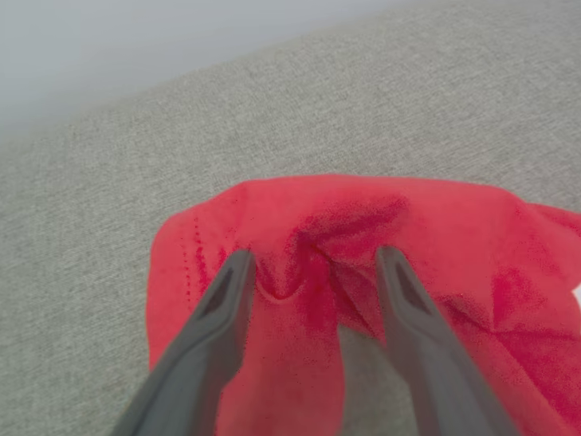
nearer the camera, the surface at [217, 5] or the surface at [555, 127]: The surface at [555, 127].
dist the surface at [519, 246] to the surface at [557, 5]: 8 inches.
depth to the surface at [84, 229]: 7 inches.
